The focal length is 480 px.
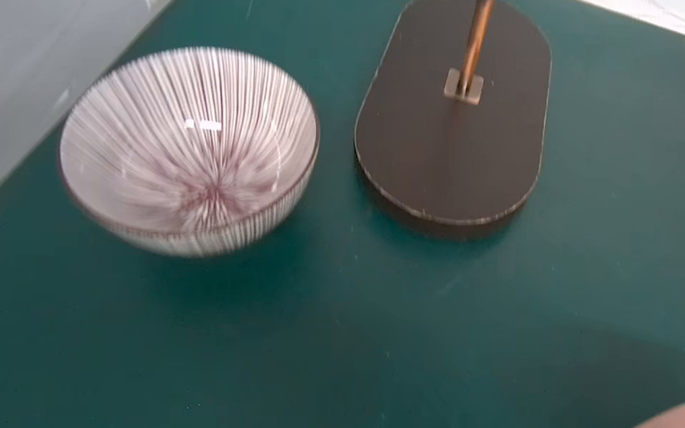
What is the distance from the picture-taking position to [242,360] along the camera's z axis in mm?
245

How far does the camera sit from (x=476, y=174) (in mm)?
284

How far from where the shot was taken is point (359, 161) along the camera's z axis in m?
0.290

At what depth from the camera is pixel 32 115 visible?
1.175ft

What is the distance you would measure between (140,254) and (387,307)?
13.1cm

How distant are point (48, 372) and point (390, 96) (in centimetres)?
22.4

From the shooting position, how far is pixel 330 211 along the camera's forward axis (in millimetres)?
293

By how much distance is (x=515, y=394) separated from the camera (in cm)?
23.0

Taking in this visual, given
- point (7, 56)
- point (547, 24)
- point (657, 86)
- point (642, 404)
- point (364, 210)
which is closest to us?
point (642, 404)

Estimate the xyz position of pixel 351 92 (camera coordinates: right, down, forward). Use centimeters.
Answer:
(0.9, -7.9, 34.8)

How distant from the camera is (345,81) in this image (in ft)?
1.161

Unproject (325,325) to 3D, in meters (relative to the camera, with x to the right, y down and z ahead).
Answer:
(-0.007, 0.054, 0.254)

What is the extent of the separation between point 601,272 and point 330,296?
0.529ft

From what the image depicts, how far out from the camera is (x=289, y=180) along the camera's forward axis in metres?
0.271

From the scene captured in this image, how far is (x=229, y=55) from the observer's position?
0.914 feet

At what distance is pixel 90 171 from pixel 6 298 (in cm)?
7.2

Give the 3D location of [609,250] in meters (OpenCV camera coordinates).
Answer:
(0.167, 0.021, 0.277)

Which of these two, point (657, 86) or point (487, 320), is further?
point (657, 86)

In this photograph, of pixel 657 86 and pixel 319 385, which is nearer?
pixel 319 385

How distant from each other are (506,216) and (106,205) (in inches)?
7.92

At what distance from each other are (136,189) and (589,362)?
0.250 meters

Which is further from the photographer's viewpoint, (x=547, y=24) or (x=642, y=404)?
(x=547, y=24)

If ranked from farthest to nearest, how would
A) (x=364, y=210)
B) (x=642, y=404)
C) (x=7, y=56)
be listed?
1. (x=7, y=56)
2. (x=364, y=210)
3. (x=642, y=404)
